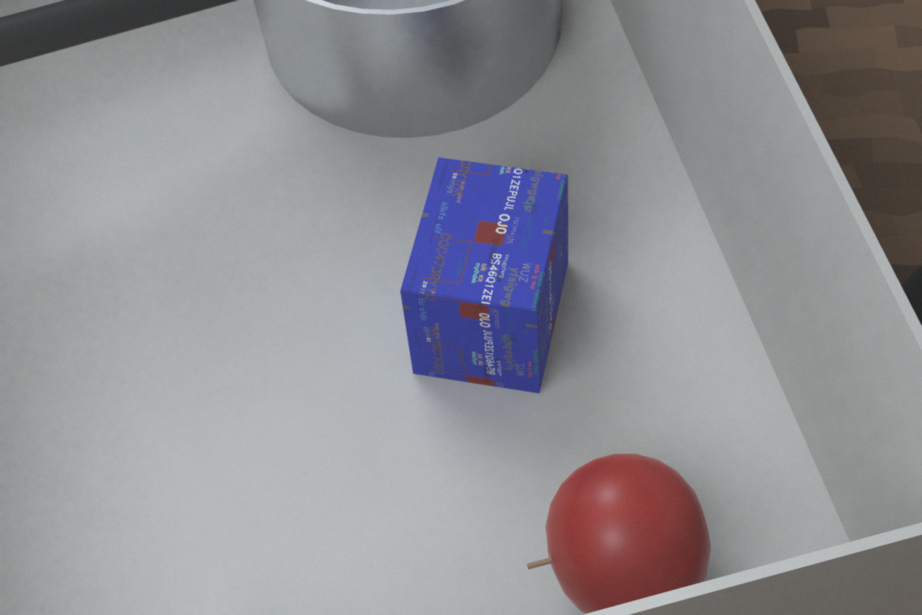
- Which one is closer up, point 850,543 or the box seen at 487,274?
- Point 850,543.
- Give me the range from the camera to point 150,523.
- 753 millimeters.
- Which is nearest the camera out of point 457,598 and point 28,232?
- Point 457,598.
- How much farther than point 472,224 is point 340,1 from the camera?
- 177 millimeters.
